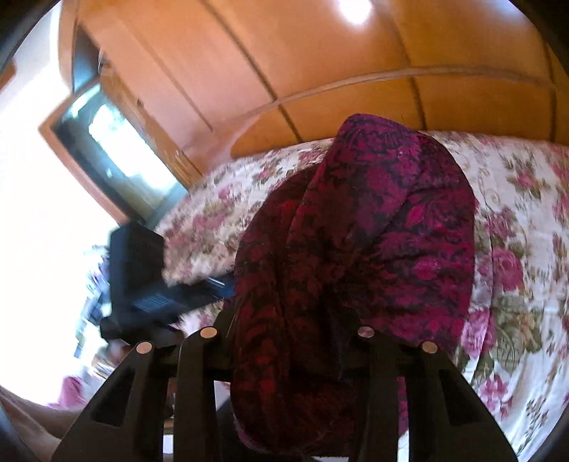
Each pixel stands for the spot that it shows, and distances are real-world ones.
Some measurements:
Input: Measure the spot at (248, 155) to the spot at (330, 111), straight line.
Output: roughly 0.418 m
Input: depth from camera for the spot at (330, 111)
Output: roughly 0.511 m
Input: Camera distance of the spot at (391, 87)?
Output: roughly 0.371 m
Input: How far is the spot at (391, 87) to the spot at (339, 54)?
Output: roughly 0.142 m
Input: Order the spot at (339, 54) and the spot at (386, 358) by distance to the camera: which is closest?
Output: the spot at (386, 358)
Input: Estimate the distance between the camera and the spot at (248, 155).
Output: roughly 0.829 m
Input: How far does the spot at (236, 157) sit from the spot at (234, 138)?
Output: roughly 0.107 m
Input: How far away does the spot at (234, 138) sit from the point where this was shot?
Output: roughly 0.779 m
